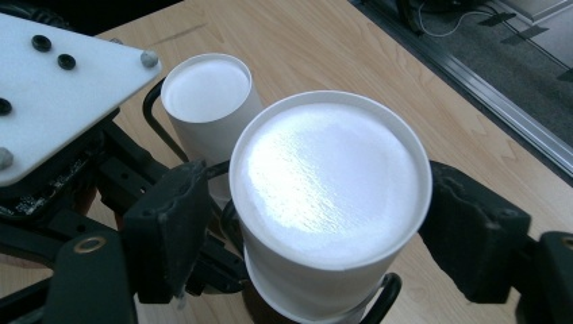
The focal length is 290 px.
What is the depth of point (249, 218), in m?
0.073
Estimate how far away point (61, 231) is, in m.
0.116
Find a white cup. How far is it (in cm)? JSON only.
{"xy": [210, 96], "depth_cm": 16.9}
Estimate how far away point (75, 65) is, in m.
0.085
